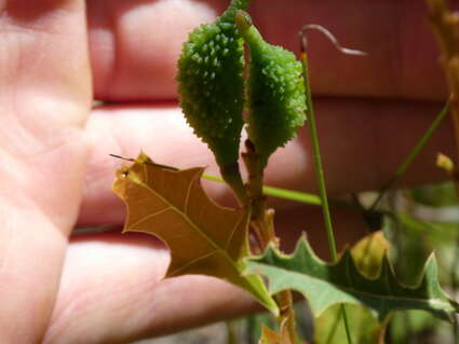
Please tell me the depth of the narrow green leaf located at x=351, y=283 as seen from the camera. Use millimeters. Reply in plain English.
From where the picture was taken, the narrow green leaf located at x=351, y=283 is about 115 mm away.
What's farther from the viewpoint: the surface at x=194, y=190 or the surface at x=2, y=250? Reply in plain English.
Of the surface at x=194, y=190 and the surface at x=2, y=250, the camera is farther from the surface at x=2, y=250.
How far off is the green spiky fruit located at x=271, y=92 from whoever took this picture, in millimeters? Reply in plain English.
The z-distance from the camera to the green spiky fruit located at x=271, y=92 is 119 mm.
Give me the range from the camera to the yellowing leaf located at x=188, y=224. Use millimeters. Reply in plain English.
Seen from the camera, the yellowing leaf located at x=188, y=224 lies at a depth of 126 mm.
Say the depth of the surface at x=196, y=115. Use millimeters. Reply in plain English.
The camera sees the surface at x=196, y=115 at a depth of 118 mm.
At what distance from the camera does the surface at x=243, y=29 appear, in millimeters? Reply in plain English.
The estimated depth of the surface at x=243, y=29 from the camera is 115 mm.
